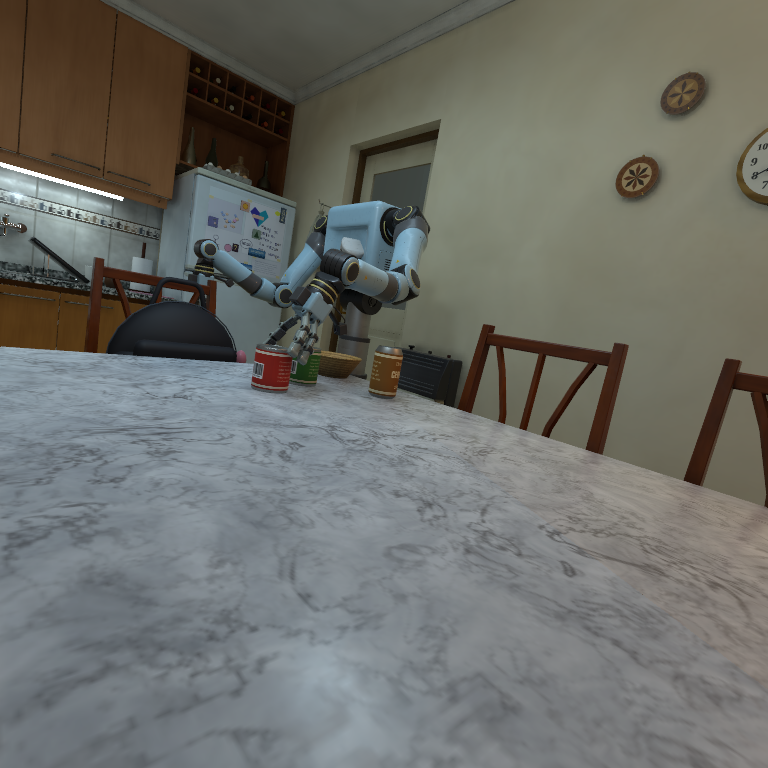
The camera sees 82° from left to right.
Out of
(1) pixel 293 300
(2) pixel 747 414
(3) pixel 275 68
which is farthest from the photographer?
(3) pixel 275 68

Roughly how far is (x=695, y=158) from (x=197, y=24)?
9.093ft

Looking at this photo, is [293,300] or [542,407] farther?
[542,407]

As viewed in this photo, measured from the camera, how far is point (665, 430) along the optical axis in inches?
56.67

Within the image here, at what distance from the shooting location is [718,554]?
17.74 inches

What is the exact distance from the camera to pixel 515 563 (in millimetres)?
357

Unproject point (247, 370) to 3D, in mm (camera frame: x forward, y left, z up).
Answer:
(1104, 340, 34)

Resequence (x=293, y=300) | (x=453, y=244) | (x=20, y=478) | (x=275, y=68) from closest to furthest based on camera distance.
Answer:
(x=20, y=478), (x=293, y=300), (x=453, y=244), (x=275, y=68)

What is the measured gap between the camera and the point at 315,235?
5.777 feet

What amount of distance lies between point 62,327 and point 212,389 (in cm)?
219.5

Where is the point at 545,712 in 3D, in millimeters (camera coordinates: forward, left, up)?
(214, -78, -159)

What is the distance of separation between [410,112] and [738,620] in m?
2.612

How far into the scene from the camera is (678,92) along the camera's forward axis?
1.431 metres

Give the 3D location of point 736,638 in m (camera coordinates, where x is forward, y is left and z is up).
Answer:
(0.306, -0.243, -0.176)

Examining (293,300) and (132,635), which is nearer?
(132,635)

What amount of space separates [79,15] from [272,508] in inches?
128.75

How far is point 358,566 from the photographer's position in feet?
1.027

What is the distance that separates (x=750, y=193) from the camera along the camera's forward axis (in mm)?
1280

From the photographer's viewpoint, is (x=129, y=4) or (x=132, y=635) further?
(x=129, y=4)

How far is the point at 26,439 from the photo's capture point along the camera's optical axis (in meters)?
0.434

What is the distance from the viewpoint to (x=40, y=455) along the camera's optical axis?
1.323ft

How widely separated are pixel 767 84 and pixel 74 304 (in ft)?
10.096

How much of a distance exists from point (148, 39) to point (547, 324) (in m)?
2.827
